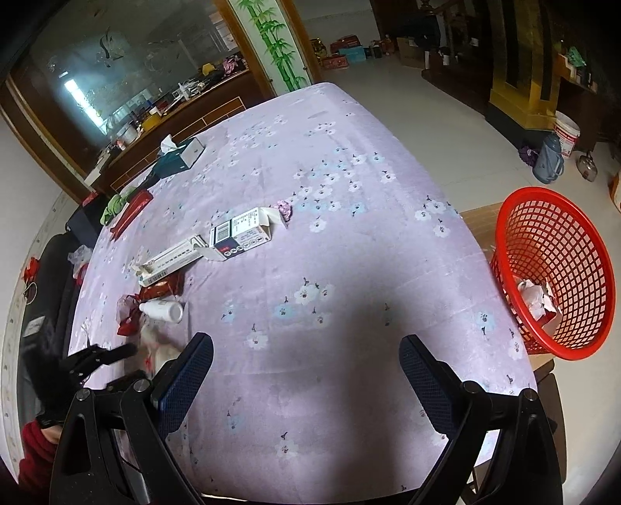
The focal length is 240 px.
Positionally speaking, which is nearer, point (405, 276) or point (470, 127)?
point (405, 276)

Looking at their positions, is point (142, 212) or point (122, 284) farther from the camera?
point (142, 212)

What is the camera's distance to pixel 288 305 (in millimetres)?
251

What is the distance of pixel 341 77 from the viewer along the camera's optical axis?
2.503 meters

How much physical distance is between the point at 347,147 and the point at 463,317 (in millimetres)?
312

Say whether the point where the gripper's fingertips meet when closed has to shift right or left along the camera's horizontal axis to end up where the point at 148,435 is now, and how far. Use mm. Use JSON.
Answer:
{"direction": "left", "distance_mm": 45}

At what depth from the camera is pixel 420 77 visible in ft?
6.597

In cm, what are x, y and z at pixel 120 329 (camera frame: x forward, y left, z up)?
(29.3, 30.4, -10.0)

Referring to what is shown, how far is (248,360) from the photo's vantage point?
0.765ft

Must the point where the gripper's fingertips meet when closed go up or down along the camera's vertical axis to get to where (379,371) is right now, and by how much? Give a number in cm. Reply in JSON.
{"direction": "down", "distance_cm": 5.4}

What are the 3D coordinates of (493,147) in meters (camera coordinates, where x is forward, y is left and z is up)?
(1.180, -1.377, 0.885)

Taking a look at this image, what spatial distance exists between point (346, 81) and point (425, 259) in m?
3.277

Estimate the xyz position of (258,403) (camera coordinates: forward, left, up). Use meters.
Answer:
(0.204, 0.047, -0.133)

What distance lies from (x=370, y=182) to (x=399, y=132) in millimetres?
1651

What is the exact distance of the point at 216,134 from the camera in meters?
0.598

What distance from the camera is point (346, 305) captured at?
228 millimetres

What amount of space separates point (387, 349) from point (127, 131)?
4.877ft

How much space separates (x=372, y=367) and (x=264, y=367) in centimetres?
10.7

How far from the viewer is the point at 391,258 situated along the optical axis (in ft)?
0.768

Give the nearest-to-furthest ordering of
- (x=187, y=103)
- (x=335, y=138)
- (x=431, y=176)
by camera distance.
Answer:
1. (x=335, y=138)
2. (x=187, y=103)
3. (x=431, y=176)

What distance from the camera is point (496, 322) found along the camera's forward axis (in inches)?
6.38

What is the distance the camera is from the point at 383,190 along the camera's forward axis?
282 mm

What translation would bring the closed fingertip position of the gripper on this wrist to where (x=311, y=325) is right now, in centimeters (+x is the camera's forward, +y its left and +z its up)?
(10.2, -0.4, -2.0)

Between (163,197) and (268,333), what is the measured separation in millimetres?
489

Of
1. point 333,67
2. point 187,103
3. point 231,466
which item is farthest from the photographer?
point 333,67

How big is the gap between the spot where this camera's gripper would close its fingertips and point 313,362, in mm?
97

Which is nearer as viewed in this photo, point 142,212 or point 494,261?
point 494,261
